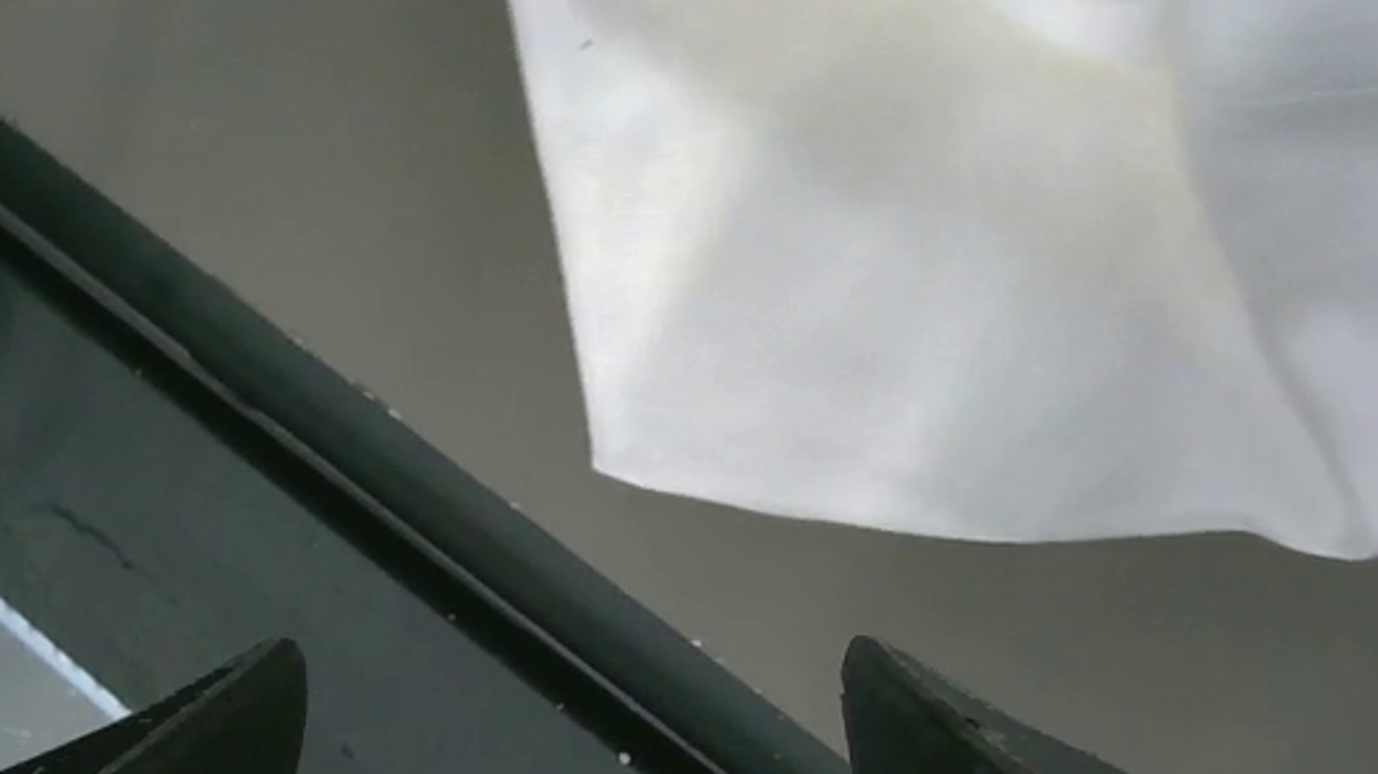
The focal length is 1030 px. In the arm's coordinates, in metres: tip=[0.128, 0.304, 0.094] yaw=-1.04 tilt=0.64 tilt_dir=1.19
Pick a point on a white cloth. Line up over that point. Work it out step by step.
White cloth: pixel (997, 210)
Spot straight below the gripper: (742, 479)
Gap right in the picture ≈ 0.046 m
Gap up in the picture ≈ 0.061 m
Picture right, in the arm's axes = (cos(yaw), sin(yaw)) = (cos(-1.04), sin(-1.04)) = (0.506, -0.862)
Picture up, in the arm's axes = (-sin(yaw), cos(yaw)) = (0.862, 0.506)
Move = gap right * picture right + gap up * picture up = 0.046 * (0.506, -0.862) + 0.061 * (0.862, 0.506) = (0.076, -0.009) m
Target = tip + move = (0.128, 0.304) + (0.076, -0.009) = (0.204, 0.295) m
Distance to move = sqrt(0.076^2 + (-0.009)^2) = 0.077 m
Lined up to begin with (within 0.02 m)? 0.077 >= 0.02, so no
